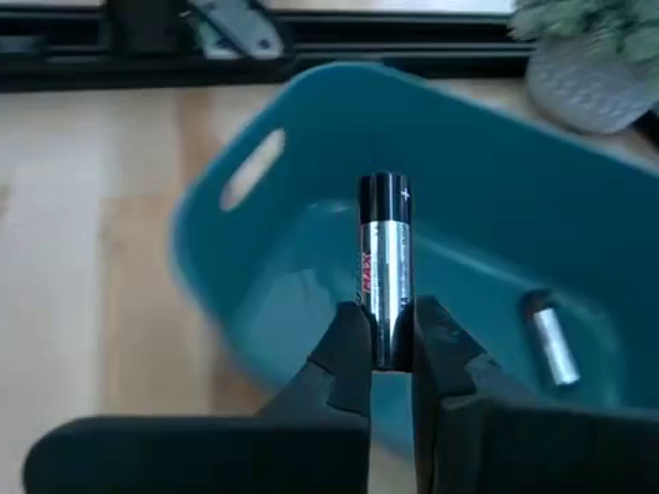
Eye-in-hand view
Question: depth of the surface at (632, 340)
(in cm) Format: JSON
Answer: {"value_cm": 21.2}

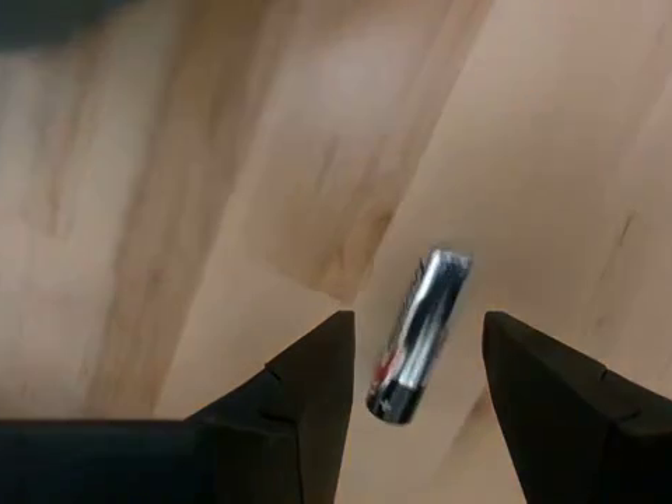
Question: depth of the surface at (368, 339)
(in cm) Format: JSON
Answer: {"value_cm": 12.6}

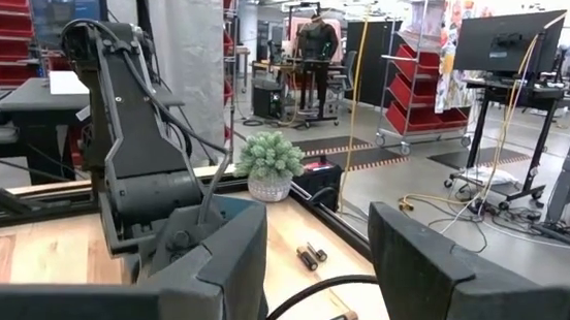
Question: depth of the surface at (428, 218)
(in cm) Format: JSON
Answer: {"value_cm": 253.9}

